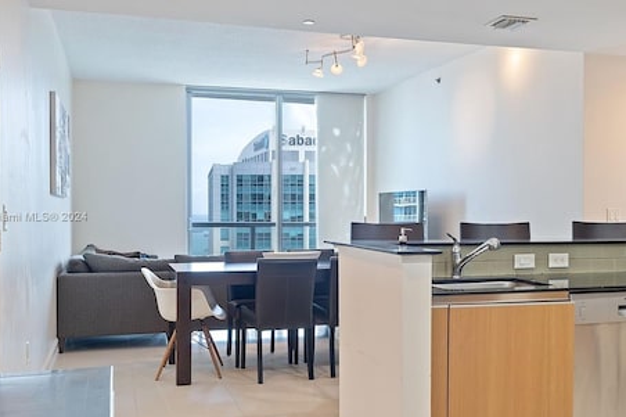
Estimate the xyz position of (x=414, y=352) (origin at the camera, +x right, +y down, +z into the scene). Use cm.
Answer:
(39, 56, 261)

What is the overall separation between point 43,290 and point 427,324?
310 centimetres

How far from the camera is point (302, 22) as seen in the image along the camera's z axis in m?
4.35

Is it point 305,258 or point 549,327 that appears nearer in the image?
point 549,327

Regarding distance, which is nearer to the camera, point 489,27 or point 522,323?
point 522,323

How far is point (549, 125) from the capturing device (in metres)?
5.63

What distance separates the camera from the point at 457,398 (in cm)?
273

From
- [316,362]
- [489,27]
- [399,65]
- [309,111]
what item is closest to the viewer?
[489,27]

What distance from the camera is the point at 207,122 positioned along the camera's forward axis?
949 centimetres

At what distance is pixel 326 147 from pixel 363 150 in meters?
0.55

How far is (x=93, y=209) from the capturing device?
8852 millimetres

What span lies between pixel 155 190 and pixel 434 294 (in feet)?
22.5

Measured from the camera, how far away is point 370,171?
9757 millimetres

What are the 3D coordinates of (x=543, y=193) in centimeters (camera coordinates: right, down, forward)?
(196, -13, 570)

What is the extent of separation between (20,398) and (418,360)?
65.5 inches

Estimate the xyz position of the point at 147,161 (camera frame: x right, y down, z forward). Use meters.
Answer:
(-2.15, -0.61, 9.07)

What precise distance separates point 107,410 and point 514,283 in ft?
7.56

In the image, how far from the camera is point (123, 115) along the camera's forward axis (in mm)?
9012

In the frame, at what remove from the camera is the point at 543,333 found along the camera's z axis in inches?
110

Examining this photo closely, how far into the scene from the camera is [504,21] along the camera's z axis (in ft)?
13.8

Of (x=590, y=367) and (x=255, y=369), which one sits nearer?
(x=590, y=367)

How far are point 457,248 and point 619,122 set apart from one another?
288 cm

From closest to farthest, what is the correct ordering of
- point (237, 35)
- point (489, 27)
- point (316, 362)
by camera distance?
1. point (489, 27)
2. point (316, 362)
3. point (237, 35)
